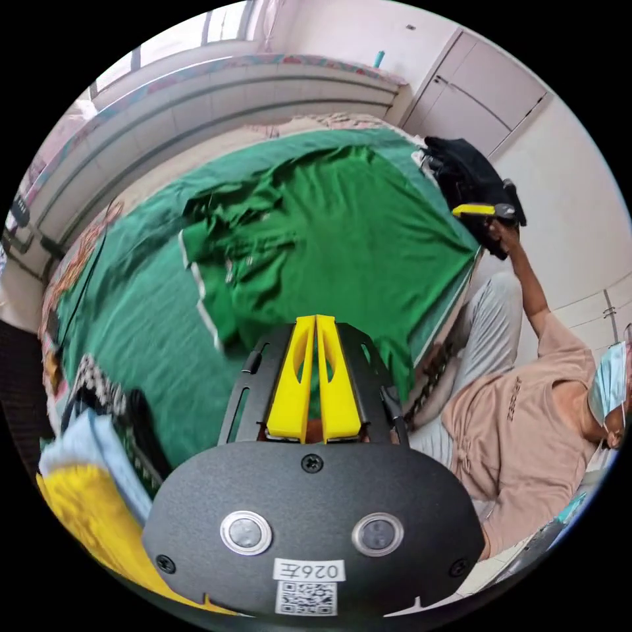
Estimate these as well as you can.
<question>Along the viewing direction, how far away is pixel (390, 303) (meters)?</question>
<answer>Close to 0.431 meters.</answer>
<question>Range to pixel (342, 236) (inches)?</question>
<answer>Approximately 17.5 inches.</answer>
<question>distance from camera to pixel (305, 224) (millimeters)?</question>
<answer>Its depth is about 432 millimeters.</answer>
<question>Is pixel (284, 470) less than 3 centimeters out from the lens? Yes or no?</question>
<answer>no</answer>
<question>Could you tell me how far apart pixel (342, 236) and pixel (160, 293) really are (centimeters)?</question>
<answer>About 46.7 centimeters, straight-line.</answer>
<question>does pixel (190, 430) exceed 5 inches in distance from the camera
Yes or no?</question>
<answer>yes</answer>
